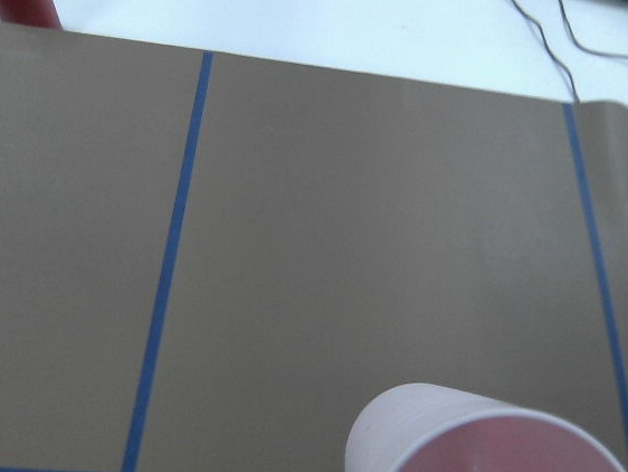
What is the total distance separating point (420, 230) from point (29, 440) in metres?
0.378

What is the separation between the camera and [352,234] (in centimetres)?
50.5

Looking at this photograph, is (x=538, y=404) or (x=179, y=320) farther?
(x=538, y=404)

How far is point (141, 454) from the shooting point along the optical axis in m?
0.382

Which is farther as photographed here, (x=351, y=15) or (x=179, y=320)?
(x=351, y=15)

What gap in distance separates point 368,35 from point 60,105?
47.3 cm

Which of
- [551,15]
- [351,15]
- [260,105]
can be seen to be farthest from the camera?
[551,15]

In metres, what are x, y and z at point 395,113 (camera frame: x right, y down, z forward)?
(0.091, -0.138, 0.586)

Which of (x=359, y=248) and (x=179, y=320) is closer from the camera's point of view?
(x=179, y=320)

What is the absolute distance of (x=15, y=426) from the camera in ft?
1.221

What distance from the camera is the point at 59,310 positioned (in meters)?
0.414

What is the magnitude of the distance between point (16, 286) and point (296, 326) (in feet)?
0.749

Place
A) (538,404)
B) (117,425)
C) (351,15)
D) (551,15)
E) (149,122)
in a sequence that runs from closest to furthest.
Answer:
(117,425) < (538,404) < (149,122) < (351,15) < (551,15)

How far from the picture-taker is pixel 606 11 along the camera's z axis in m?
0.907

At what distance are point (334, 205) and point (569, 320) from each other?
260 mm

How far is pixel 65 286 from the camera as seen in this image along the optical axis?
423 mm

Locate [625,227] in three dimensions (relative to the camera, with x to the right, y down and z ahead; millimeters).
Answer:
(353, -10, 586)

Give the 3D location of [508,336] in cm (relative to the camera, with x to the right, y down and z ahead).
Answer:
(18.5, 9.5, 49.2)

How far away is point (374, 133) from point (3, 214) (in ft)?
1.196

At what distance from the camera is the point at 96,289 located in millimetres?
428

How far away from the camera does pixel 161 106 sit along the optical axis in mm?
523

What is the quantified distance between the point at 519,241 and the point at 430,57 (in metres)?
0.379

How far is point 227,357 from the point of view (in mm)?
426
